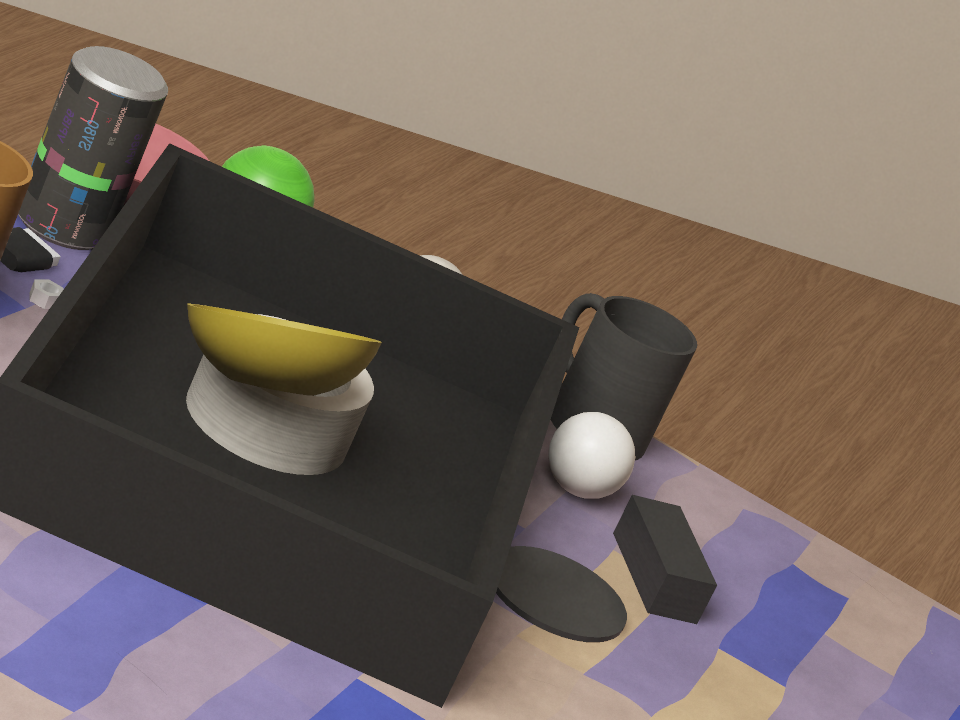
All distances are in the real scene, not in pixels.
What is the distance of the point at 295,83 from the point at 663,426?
2.908ft

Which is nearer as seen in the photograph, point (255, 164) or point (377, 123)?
point (255, 164)

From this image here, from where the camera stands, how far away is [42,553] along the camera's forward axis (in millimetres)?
1762

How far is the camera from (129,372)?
197.5cm

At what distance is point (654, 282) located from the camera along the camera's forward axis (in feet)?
15.725

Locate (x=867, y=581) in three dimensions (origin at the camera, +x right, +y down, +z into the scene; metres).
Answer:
(0.262, 0.150, 2.141)

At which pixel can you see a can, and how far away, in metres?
[92, 146], 2.055 metres

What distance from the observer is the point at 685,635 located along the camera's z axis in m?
1.975

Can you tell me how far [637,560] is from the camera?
2.011 m

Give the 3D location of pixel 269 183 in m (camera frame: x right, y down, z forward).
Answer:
(-0.144, -0.120, 2.162)

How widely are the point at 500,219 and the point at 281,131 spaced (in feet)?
1.161

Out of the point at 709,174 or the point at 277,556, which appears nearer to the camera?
the point at 277,556

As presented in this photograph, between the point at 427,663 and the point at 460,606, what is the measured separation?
0.042 m

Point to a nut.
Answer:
(44,293)

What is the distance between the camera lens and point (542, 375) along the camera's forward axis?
209.4cm

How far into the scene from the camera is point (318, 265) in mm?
2120

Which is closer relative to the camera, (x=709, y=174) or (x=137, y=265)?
(x=137, y=265)

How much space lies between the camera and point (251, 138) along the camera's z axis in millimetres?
4656

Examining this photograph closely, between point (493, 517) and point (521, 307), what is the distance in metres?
0.232
